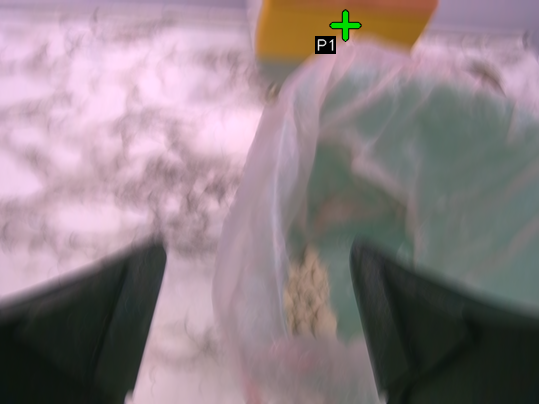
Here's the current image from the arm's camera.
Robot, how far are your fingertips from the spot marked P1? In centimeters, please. 36.2 cm
